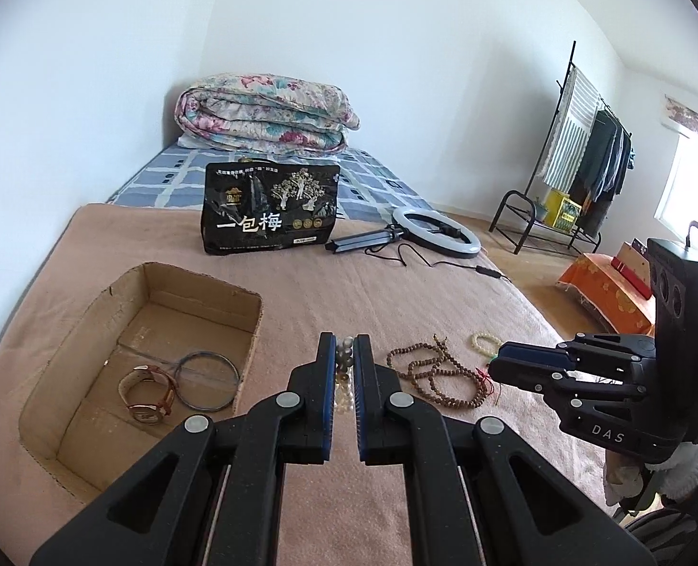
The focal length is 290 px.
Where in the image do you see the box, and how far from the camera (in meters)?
[103, 301], 0.230 meters

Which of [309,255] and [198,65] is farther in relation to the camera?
[198,65]

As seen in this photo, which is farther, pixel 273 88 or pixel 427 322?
pixel 273 88

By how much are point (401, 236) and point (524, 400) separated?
1.467 feet

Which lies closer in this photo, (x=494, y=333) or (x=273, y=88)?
(x=494, y=333)

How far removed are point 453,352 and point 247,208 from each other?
1.263 feet

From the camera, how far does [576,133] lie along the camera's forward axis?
1.475 m

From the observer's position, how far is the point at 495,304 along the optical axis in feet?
1.792

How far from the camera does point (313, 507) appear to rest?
0.199m

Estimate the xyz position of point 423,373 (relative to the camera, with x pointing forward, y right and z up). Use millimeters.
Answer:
(353, 95, -115)

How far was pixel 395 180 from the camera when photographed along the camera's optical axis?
121.1 cm

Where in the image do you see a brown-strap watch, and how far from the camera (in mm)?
(146, 392), 226 mm

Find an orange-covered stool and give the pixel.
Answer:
(608,291)

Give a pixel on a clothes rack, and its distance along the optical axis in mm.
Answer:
(580, 158), 1621 mm

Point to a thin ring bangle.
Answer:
(207,382)

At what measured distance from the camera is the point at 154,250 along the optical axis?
405mm

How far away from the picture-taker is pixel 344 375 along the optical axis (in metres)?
0.120

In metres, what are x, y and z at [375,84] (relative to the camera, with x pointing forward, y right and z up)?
(1.406, 0.161, 1.137)

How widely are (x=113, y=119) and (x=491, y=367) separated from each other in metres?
0.843

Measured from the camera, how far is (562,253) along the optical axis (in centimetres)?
228.0

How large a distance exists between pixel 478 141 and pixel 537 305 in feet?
4.020

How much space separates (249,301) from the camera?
1.012ft
